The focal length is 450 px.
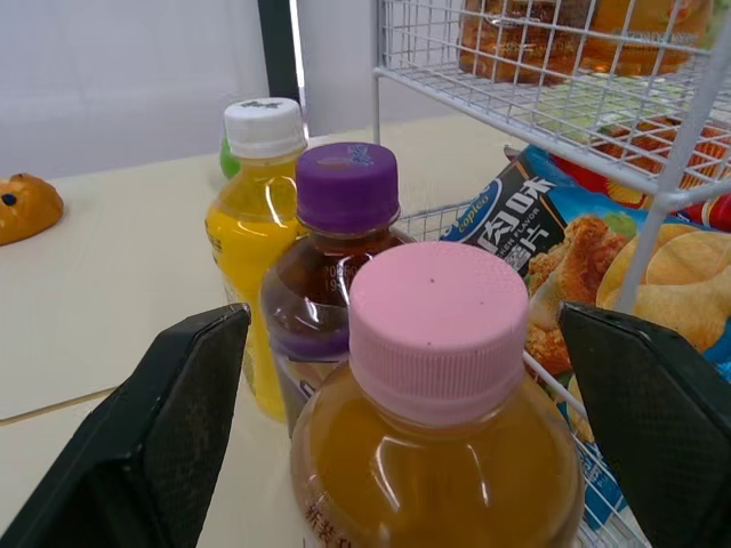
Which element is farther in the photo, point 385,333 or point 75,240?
point 75,240

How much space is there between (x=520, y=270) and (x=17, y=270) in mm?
395

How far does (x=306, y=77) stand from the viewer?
0.704 m

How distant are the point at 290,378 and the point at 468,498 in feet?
0.271

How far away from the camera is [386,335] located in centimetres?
6.5

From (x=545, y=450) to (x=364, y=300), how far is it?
0.150 ft

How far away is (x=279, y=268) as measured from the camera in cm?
14.5

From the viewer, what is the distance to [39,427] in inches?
9.43

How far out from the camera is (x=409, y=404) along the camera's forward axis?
0.069 m

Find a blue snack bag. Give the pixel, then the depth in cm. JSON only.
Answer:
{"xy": [521, 227], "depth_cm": 22.1}

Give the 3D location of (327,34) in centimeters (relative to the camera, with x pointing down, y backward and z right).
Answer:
(-36.3, -68.0, -6.2)

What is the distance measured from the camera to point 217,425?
79mm

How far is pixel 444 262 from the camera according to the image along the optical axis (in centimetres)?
7.9

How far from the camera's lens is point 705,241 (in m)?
0.175

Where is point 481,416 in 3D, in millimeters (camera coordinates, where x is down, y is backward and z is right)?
(22, -71, 18)

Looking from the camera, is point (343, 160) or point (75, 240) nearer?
point (343, 160)

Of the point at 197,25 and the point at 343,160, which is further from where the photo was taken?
the point at 197,25

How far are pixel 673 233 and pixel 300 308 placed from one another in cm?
15.3
